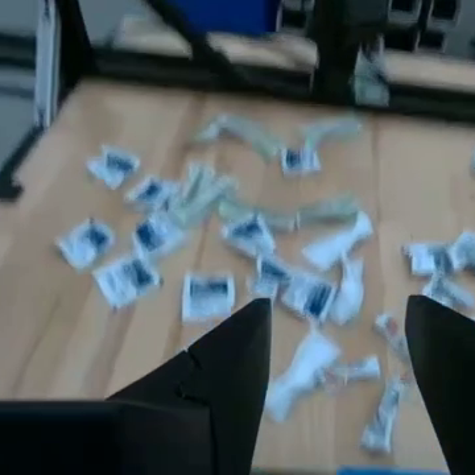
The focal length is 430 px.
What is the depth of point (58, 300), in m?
0.391
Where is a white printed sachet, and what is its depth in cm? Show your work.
Pixel: (207, 288)
Endpoints: (182, 298), (234, 298)
Size in pixels = 234 - 182 = 52 px
Physical size ≈ 4.9 cm
Depth = focal length * physical size / size in pixels = 430 * 4.9 / 52 = 40.5 cm
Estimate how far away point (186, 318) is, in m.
0.390
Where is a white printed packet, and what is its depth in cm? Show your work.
Pixel: (85, 244)
Endpoints: (64, 258), (108, 228)
Size in pixels = sqrt((108 - 64)^2 + (258 - 228)^2) = 53 px
Physical size ≈ 5.1 cm
Depth = focal length * physical size / size in pixels = 430 * 5.1 / 53 = 41.4 cm
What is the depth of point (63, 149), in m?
0.518
